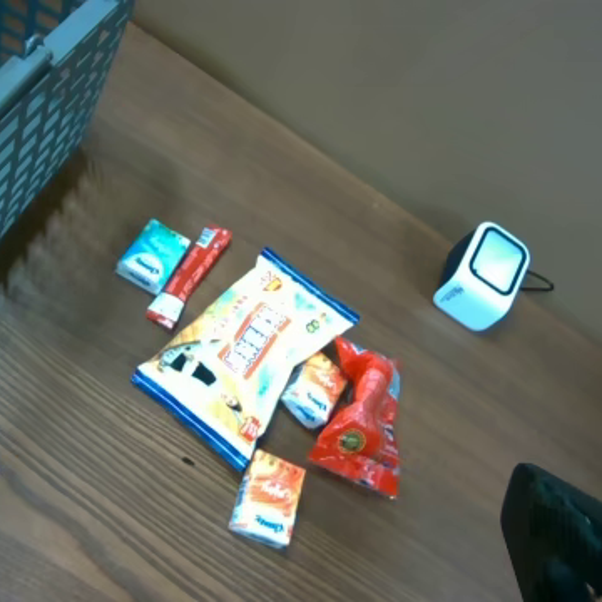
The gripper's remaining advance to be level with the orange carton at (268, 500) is 29.3 centimetres.
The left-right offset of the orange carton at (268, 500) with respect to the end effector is 3.3 centimetres right.
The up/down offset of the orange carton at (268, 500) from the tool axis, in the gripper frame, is 30.7 centimetres down.
